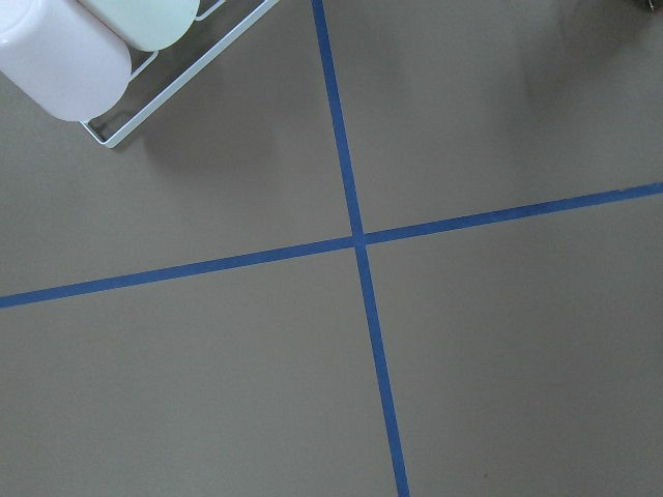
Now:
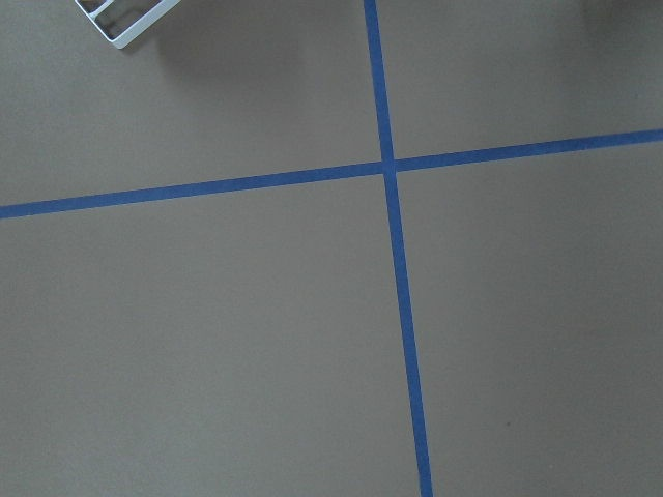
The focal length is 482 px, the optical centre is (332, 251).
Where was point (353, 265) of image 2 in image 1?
[332, 333]
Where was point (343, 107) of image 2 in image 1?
[314, 188]
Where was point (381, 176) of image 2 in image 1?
[353, 249]
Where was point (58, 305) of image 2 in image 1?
[61, 384]
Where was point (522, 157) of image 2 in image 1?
[481, 225]
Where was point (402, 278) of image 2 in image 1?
[377, 342]
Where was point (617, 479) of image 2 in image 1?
out of view
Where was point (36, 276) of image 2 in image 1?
[41, 358]
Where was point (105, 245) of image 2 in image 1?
[102, 327]
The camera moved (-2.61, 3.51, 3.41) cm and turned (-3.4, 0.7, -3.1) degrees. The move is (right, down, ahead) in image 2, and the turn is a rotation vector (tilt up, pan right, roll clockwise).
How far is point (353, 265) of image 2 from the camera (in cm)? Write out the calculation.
In image 1: (332, 333)
Lens distortion: small
Corrected for the turn = (332, 333) rotated by (3.4, -0.7, 3.1) degrees = (323, 304)
Disparity in y = 304 − 265 = 39 px
Pixels from centre = 304 − 251 = 53 px
Depth = (focal length × move down − pixels from centre × move ahead) ÷ disparity = (482 × 3.51 − 53 × 3.41) ÷ 39 = (1691.82 − 180.73) ÷ 39 = 1511.09 ÷ 39 = 38.7 cm
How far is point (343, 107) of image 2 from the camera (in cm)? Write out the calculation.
In image 1: (314, 188)
Lens distortion: small
Corrected for the turn = (314, 188) rotated by (3.4, -0.7, 3.1) degrees = (312, 158)
Disparity in y = 158 − 107 = 51 px
Pixels from centre = 158 − 251 = -93 px
Depth = (focal length × move down − pixels from centre × move ahead) ÷ disparity = (482 × 3.51 − (-93) × 3.41) ÷ 51 = (1691.82 − (-317.13)) ÷ 51 = 2008.95 ÷ 51 = 39.4 cm
